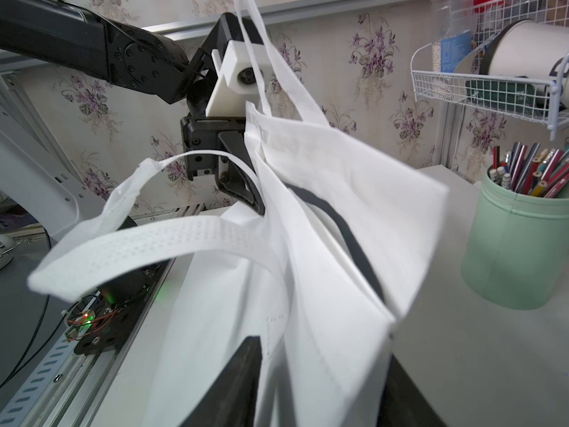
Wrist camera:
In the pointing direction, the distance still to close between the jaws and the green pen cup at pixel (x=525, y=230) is 17 cm.
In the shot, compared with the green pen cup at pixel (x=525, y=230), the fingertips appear lower.
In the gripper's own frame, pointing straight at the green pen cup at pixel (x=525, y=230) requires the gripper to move down.
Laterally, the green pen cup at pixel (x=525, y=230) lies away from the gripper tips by 24 cm to the right.
